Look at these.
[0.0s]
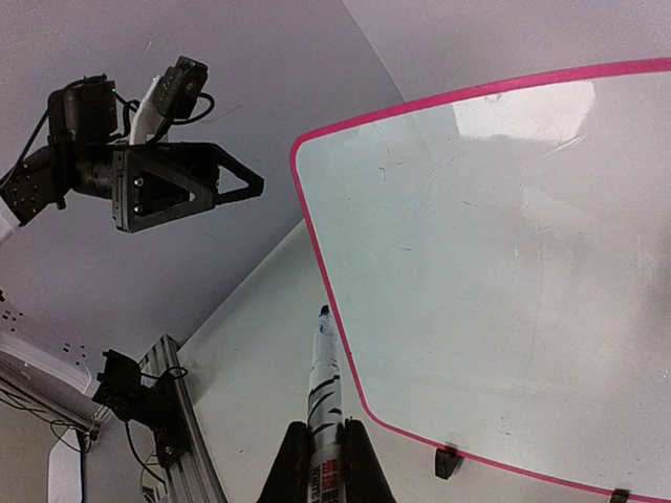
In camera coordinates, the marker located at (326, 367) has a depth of 10.9 cm.
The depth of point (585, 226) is 14.0 cm.
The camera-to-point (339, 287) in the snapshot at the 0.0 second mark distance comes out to 28.6 cm.
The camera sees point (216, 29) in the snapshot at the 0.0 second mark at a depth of 56.0 cm.
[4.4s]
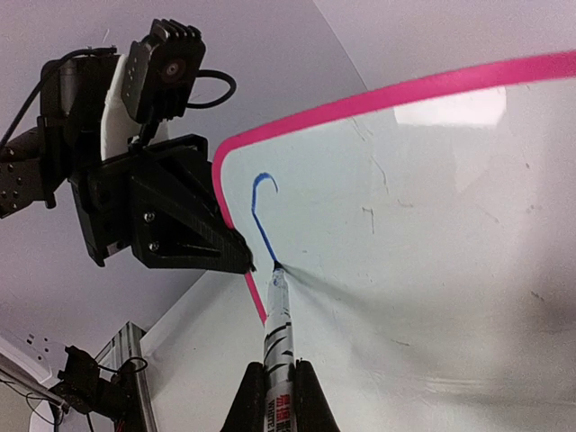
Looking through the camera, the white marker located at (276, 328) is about 10.3 cm away.
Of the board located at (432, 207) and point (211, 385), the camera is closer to the board located at (432, 207).
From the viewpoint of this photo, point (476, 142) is 6.4 cm away.
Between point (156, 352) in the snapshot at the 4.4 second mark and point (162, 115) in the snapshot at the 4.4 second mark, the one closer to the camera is point (162, 115) in the snapshot at the 4.4 second mark.
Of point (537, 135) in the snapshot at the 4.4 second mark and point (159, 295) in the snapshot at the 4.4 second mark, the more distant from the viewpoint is point (159, 295) in the snapshot at the 4.4 second mark.
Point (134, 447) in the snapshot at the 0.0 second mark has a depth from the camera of 53.9 cm.
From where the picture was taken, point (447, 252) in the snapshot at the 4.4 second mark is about 8.0 cm away.
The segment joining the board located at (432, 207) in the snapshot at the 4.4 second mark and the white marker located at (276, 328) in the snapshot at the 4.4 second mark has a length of 6.4 cm.
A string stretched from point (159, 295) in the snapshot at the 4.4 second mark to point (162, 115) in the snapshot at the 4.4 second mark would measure 52.4 cm.
